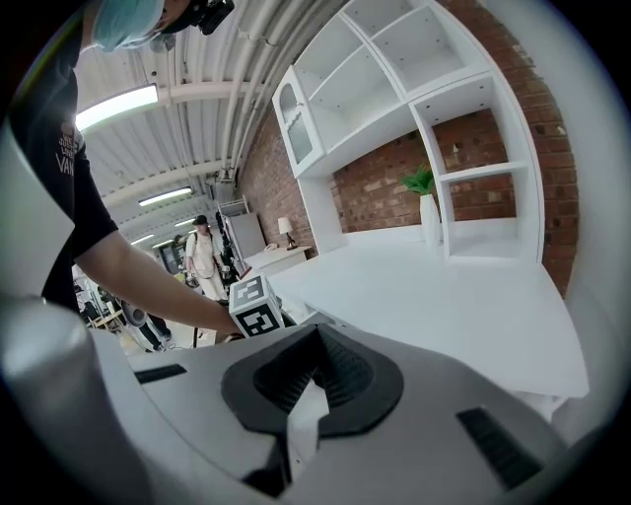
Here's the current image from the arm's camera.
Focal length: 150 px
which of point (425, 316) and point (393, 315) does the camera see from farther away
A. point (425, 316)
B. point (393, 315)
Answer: B
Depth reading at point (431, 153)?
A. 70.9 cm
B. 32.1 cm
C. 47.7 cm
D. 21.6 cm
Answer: B
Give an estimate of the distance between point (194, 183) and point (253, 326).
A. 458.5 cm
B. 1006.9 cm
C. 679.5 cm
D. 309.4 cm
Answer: A
